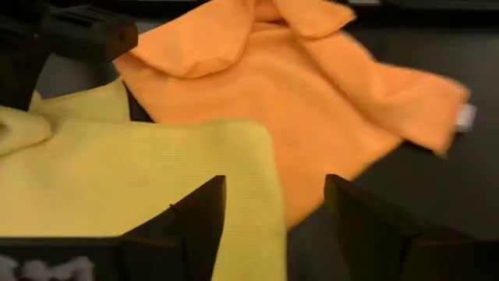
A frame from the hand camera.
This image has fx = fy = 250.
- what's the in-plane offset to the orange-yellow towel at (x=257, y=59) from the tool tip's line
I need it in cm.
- 0.4 cm left and 4.4 cm up should do it.
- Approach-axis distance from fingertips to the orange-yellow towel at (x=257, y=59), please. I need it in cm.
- Approximately 15.1 cm.
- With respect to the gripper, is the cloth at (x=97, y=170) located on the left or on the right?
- Left, I think.
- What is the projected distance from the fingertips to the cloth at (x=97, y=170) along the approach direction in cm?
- 6.5 cm.
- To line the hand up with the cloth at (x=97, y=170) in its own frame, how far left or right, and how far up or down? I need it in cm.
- In gripper coordinates, pointing the fingers straight at the cloth at (x=97, y=170) calls for a shift of 12.0 cm left and 2.7 cm down.
